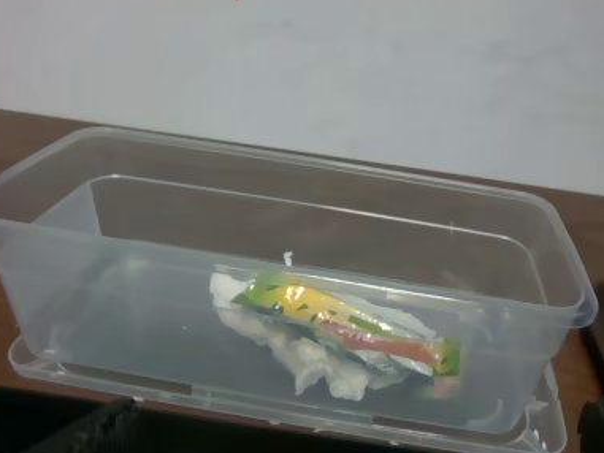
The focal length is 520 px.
Question: Estimate the distance from the camera to the point at x=322, y=396. Give it in centimetres.
Answer: 29.1

Question: Estimate the distance from the camera to the point at x=419, y=246. Give it in centimetres.
Answer: 36.9

Question: Estimate the distance from the camera to the point at x=563, y=393. Give it in centimetres.
Answer: 31.7

